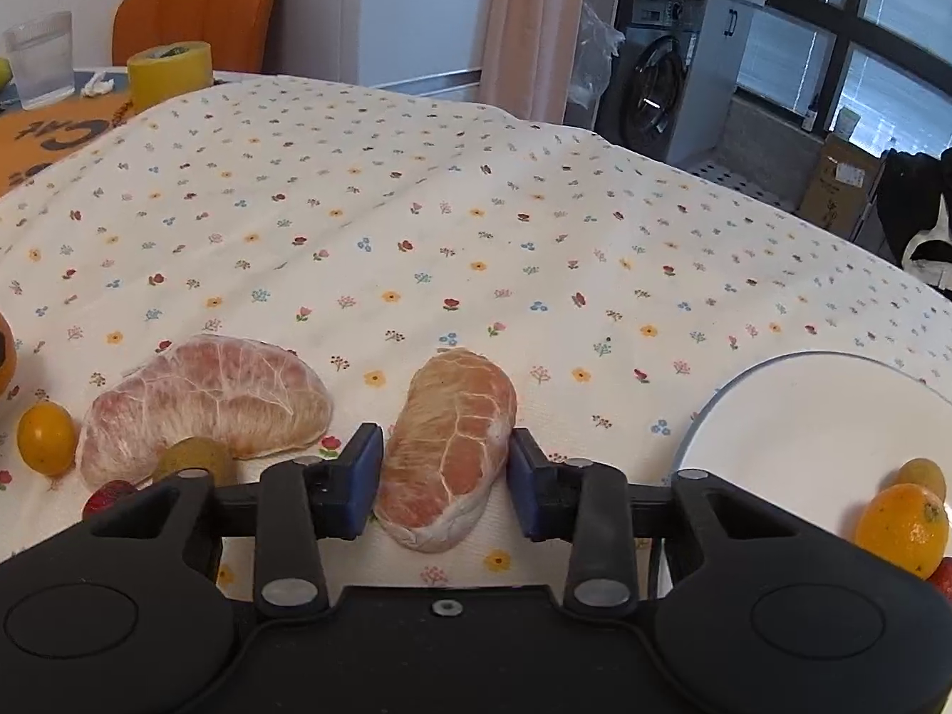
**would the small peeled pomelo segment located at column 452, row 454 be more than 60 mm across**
no

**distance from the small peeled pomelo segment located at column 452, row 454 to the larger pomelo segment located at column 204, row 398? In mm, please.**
approx 87 mm

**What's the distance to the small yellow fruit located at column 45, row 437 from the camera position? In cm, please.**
13.3 cm.

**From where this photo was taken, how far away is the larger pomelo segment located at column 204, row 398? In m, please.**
The larger pomelo segment located at column 204, row 398 sits about 0.158 m away.

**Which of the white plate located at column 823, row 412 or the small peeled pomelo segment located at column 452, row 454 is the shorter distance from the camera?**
the small peeled pomelo segment

